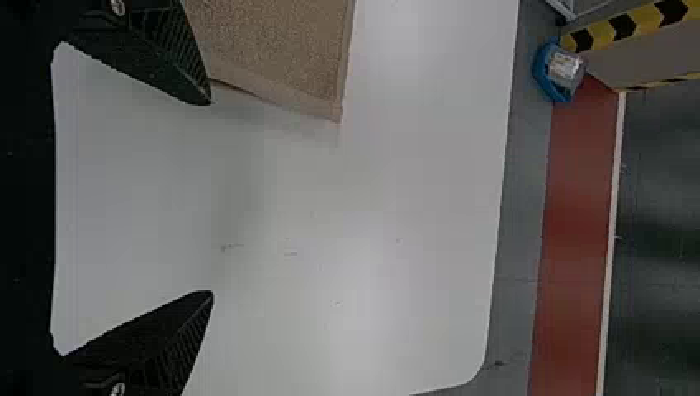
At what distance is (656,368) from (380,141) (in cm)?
385.6

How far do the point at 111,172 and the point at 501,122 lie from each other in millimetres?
411

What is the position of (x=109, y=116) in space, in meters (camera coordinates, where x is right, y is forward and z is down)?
(-0.156, 0.226, -0.051)

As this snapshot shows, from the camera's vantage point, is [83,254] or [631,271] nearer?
[83,254]

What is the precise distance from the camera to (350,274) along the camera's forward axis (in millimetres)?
326

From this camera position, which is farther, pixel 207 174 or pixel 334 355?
pixel 334 355

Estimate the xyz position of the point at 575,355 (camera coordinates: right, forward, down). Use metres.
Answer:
(1.367, 2.207, 0.990)

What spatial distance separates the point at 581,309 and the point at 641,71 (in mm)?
1503

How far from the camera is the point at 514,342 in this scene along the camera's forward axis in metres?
1.84

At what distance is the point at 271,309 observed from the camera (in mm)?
285

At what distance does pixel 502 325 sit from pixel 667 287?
2.37 metres

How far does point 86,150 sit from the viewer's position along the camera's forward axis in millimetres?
220

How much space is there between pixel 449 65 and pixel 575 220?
220.0 centimetres

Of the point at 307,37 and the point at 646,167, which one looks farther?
the point at 646,167

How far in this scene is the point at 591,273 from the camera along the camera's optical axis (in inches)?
91.36

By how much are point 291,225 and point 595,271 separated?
8.720ft

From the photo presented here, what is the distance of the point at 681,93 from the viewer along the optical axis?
3.24 metres

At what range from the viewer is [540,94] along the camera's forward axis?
6.434 ft

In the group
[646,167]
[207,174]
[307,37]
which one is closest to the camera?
[207,174]

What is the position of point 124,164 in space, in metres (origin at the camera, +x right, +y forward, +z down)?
(-0.149, 0.230, -0.021)

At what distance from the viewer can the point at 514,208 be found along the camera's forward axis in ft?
6.02

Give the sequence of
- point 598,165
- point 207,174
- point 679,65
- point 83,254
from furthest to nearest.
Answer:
point 598,165, point 679,65, point 207,174, point 83,254

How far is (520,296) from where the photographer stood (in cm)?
187.1
